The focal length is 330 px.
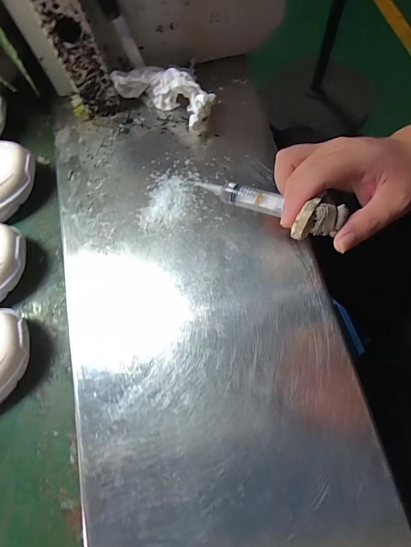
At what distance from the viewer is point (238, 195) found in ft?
0.889

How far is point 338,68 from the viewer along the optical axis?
1.206m

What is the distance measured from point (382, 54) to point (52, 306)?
150.3 cm

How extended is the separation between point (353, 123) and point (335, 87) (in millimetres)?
166

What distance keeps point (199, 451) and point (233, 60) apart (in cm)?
42.3

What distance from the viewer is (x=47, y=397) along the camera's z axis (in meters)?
0.316

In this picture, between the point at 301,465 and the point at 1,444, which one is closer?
the point at 301,465

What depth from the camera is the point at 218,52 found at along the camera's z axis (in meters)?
0.386

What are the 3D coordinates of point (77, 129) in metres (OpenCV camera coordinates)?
(-0.147, -0.166, 0.380)

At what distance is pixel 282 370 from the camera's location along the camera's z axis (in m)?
0.276

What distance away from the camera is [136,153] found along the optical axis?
36.1 cm

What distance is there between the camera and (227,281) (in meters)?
0.305

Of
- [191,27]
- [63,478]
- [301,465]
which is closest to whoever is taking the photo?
[301,465]

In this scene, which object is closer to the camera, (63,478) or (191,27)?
(63,478)

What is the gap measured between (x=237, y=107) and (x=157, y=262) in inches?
7.96

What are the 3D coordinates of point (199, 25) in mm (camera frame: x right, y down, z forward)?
(-6, -265, 353)

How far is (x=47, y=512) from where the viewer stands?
0.931 ft

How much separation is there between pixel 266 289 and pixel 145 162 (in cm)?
18.8

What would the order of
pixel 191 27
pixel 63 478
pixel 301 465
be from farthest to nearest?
pixel 191 27
pixel 63 478
pixel 301 465

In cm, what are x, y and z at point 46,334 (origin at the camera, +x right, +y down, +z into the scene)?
(-16.1, 6.2, 33.5)

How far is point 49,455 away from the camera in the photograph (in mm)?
299

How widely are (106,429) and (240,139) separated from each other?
315mm

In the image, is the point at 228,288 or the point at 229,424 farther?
the point at 228,288
